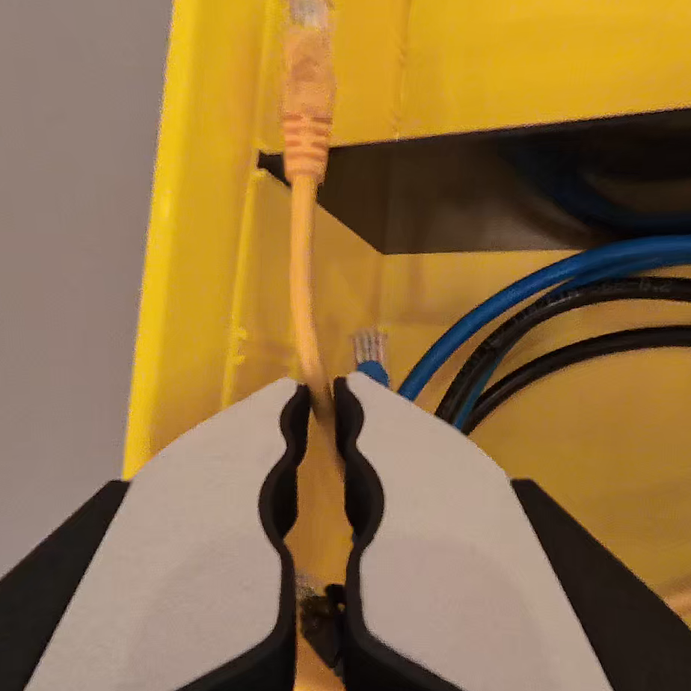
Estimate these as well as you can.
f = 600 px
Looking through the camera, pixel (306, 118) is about 135 mm away.
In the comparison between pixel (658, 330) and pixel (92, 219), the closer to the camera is pixel (658, 330).
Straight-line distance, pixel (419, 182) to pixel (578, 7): 98 mm.
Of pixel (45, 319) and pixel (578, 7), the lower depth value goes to pixel (578, 7).
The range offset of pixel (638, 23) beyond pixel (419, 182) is 41 mm.
